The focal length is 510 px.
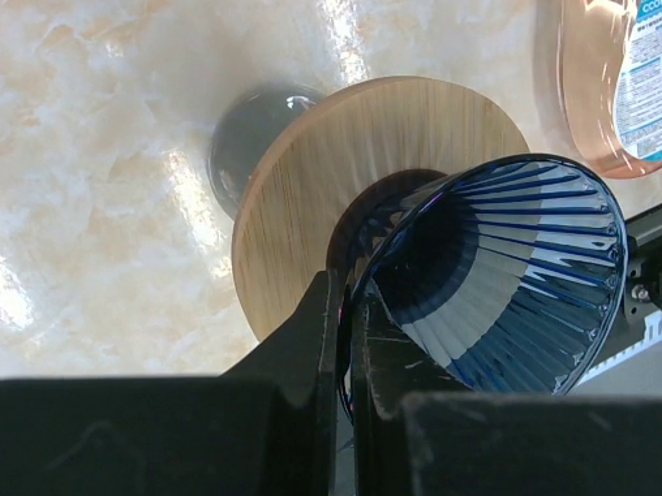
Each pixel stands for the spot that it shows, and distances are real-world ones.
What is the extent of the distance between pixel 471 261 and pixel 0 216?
238 millimetres

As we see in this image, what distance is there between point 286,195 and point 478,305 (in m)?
0.082

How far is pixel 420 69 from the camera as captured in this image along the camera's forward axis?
1.011ft

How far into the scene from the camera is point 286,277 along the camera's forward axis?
0.550ft

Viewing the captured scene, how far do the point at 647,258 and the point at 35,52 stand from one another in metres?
0.469

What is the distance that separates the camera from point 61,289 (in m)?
0.291

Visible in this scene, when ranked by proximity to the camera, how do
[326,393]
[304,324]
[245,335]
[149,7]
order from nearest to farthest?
1. [326,393]
2. [304,324]
3. [149,7]
4. [245,335]

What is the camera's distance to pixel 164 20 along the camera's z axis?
9.99 inches

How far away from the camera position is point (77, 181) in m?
0.271

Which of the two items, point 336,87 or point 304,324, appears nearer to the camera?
point 304,324

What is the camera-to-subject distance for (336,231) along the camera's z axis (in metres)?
0.166

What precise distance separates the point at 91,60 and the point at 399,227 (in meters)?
0.206

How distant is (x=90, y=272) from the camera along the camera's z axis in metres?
0.292

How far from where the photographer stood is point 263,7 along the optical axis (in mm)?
266

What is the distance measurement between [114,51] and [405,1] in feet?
0.536

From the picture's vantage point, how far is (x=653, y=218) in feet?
1.390

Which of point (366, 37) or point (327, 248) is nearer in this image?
point (327, 248)

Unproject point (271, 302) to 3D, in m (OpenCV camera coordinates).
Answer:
(-0.020, 0.018, 0.170)

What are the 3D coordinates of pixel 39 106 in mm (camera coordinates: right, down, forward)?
(-145, -71, 251)

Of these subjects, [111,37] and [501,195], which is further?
[111,37]

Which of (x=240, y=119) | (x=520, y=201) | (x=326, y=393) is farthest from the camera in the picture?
(x=240, y=119)

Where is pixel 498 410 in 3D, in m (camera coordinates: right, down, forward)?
(0.011, 0.010, 0.033)

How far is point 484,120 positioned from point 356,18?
143 millimetres
